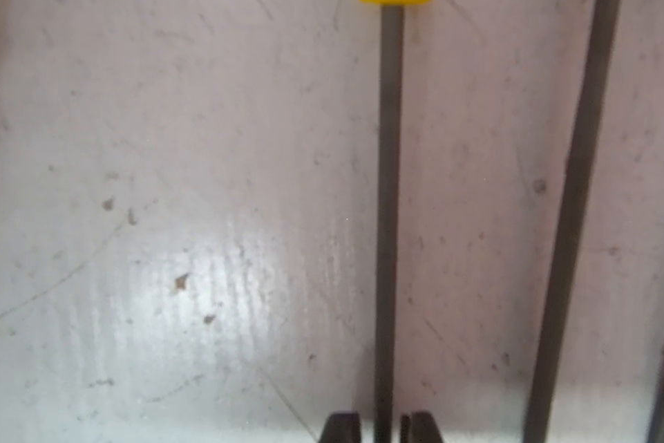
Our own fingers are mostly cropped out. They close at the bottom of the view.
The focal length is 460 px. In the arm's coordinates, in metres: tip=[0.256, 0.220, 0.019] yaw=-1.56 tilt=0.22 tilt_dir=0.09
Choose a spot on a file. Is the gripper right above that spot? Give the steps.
File: pixel (387, 193)
Spot straight below the gripper: (393, 411)
Gap right in the image ~ -0.001 m
Gap up in the image ~ 0.048 m
Image right, in the arm's axes = (cos(yaw), sin(yaw)) = (cos(-1.56), sin(-1.56)) = (0.011, -1.000)
Image up, in the arm's axes = (-sin(yaw), cos(yaw)) = (1.000, 0.011)
Move = gap right * image right + gap up * image up = -0.001 * (0.011, -1.000) + 0.048 * (1.000, 0.011) = (0.048, 0.002) m
Target = tip + move = (0.256, 0.220) + (0.048, 0.002) = (0.304, 0.222) m
Length of the move = sqrt(0.048**2 + 0.002**2) = 0.048 m
Lined up (within 0.02 m)? 0.048 >= 0.02, so no
